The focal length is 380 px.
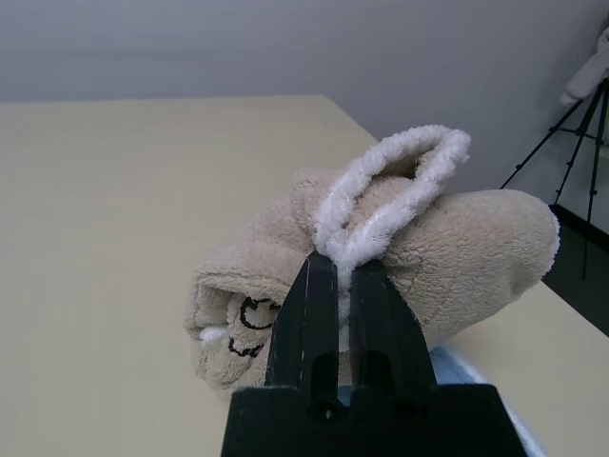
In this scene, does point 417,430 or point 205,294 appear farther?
point 205,294

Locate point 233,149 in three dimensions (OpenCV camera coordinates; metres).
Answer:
(-0.120, -0.140, 0.668)

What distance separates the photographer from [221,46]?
107.9cm

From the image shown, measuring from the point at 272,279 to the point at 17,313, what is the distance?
31.2cm

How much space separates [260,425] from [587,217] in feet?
8.43

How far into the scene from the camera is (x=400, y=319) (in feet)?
0.29

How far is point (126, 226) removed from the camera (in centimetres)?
44.7

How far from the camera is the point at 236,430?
2.43 inches

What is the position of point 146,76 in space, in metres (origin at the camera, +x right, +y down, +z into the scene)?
(-0.442, -0.433, 1.064)

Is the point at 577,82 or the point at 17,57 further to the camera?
the point at 577,82

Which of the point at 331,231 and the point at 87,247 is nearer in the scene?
the point at 331,231

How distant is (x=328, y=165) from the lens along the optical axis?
638 mm

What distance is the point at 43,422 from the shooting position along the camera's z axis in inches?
9.78

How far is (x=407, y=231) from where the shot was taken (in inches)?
4.96

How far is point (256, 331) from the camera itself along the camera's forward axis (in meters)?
0.15

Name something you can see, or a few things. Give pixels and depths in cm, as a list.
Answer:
- towel (400, 238): 12.6 cm

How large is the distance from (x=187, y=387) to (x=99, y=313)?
0.12 m

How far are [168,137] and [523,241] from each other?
0.68m
